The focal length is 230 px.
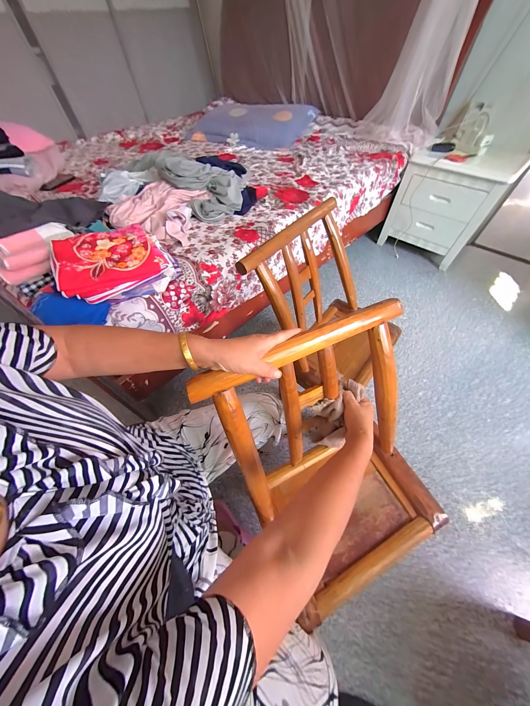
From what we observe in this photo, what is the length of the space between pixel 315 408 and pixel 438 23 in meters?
1.558

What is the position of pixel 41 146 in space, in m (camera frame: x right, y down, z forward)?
(-1.030, -0.954, 1.039)

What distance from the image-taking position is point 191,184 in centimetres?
80.5

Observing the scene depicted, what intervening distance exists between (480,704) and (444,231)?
169.8 cm

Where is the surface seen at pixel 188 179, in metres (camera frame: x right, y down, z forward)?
(-0.269, -0.609, 0.791)

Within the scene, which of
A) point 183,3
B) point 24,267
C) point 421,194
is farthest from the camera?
point 183,3

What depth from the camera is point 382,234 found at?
144.9 cm

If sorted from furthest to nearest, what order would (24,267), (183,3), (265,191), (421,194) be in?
(183,3) → (421,194) → (265,191) → (24,267)

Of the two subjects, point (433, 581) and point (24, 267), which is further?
point (433, 581)

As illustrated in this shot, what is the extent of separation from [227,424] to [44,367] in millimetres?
242

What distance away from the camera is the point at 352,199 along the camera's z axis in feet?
3.437

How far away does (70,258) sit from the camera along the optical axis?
522 mm

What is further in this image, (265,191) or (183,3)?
(183,3)

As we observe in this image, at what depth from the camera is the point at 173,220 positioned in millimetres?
741

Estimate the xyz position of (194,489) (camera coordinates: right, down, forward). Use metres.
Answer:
(-0.127, 0.248, 0.410)

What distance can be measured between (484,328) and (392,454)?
1.015 m

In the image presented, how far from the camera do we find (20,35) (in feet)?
4.063

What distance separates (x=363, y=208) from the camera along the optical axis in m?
1.156

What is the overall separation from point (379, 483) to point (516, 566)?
554 mm

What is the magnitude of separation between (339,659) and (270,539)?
679 mm

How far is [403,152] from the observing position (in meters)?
1.132

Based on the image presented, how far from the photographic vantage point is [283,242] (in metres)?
0.540

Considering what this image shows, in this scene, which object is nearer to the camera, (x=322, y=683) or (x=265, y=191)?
(x=322, y=683)
